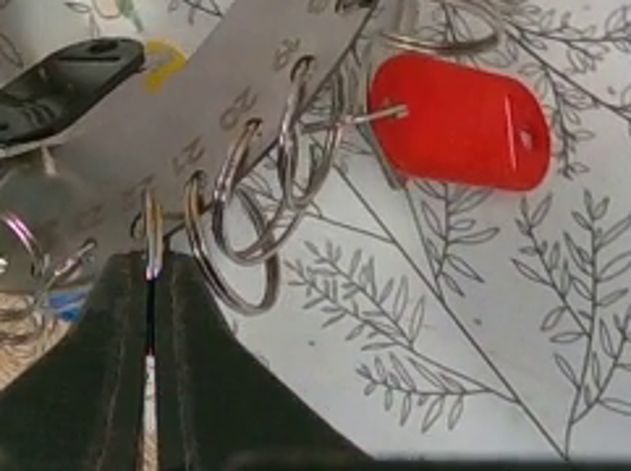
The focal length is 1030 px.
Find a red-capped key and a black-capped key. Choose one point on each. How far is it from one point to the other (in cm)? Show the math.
Red-capped key: at (467, 124), depth ≈ 18.6 cm
Black-capped key: at (37, 108), depth ≈ 18.5 cm
Offset across the image ≈ 7.7 cm
Depth offset = 18.6 - 18.5 = 0.1 cm
Total distance = √(offset across the image² + depth offset²) = √(7.7² + 0.1²) = 7.7 cm
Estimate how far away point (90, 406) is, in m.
0.088
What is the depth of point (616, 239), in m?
0.195
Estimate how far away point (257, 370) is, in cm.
9.9
